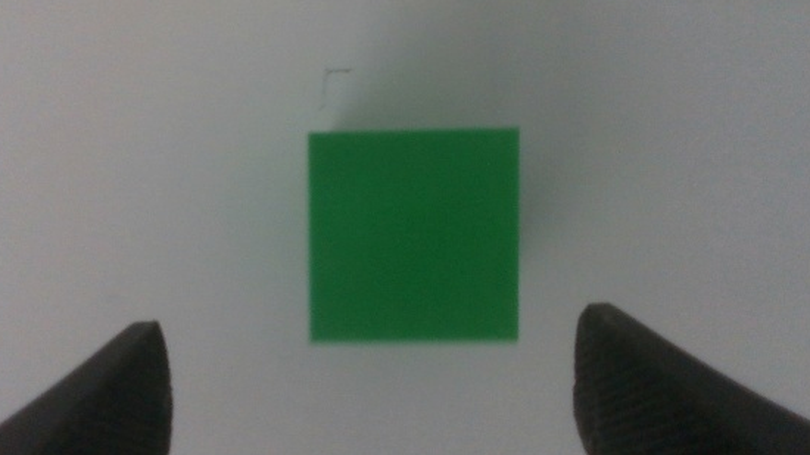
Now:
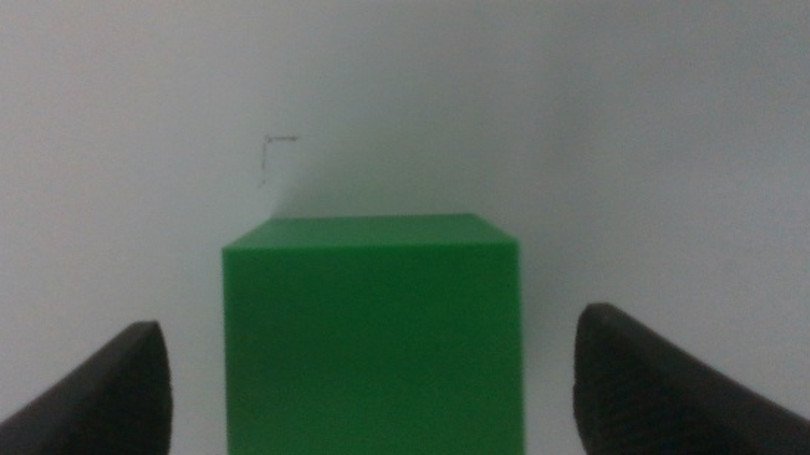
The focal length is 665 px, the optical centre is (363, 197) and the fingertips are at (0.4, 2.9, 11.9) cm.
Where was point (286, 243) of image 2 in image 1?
[354, 131]
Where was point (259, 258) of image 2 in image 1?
[336, 141]
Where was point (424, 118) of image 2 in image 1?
[451, 56]
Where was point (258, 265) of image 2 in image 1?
[335, 146]
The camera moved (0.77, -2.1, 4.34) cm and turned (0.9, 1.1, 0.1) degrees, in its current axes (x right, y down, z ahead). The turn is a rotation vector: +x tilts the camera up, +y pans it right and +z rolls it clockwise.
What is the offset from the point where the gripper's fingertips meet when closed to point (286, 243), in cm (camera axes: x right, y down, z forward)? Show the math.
In image 1: (354, 131)
Lens distortion: small
Without the rotation = (354, 131) rotated by (-0.9, -1.1, -0.1) degrees = (341, 142)
Shift in y = 142 - 243 = -101 px
Pixels from centre = 142 - 197 = -55 px
Depth = (focal length * move down - pixels from centre * move ahead) / shift = (665 * (-2.1) - (-55) * 4.34) / (-101) = (-1396.5 - (-238.7)) / (-101) = -1157.8 / (-101) = 11.5 cm
Right of the camera = (x - centre x) * depth / focal length = (286 - 363) * 11.5 / 665 = -1.3 cm
Down from the camera = (y - centre y) * depth / focal length = (243 - 197) * 11.5 / 665 = 0.8 cm
Offset = (right, down, depth) - fingertips = (-1.3, 0.8, 11.5) - (0.4, 2.9, 11.9) = (-1.7, -2.1, -0.4) cm
Between the fingers? no
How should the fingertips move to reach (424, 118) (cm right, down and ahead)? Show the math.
In image 1: (451, 56)
Lens distortion: small
Without the rotation = (451, 56) rotated by (-0.9, -1.1, -0.1) degrees = (438, 67)
Shift in y = 67 - 118 = -51 px
Pixels from centre = 67 - 197 = -130 px
Depth = (focal length * move down - pixels from centre * move ahead) / shift = (665 * (-2.1) - (-130) * 4.34) / (-51) = (-1396.5 - (-564.2)) / (-51) = -832.3 / (-51) = 16.3 cm
Right of the camera = (x - centre x) * depth / focal length = (424 - 363) * 16.3 / 665 = 1.5 cm
Down from the camera = (y - centre y) * depth / focal length = (118 - 197) * 16.3 / 665 = -1.9 cm
Offset = (right, down, depth) - fingertips = (1.5, -1.9, 16.3) - (0.4, 2.9, 11.9) = (1.1, -4.8, 4.4) cm
Between the fingers? no
